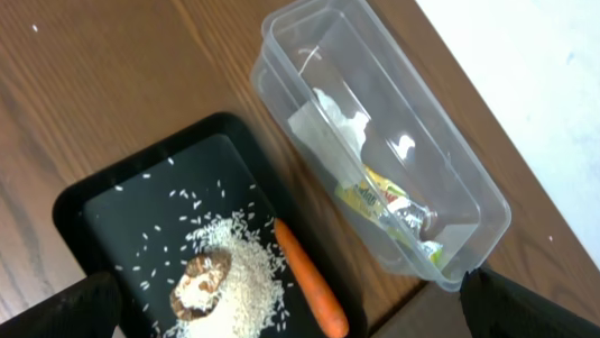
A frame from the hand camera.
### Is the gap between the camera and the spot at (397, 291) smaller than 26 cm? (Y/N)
N

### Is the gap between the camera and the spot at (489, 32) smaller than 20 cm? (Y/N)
N

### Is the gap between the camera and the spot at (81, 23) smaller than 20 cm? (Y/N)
N

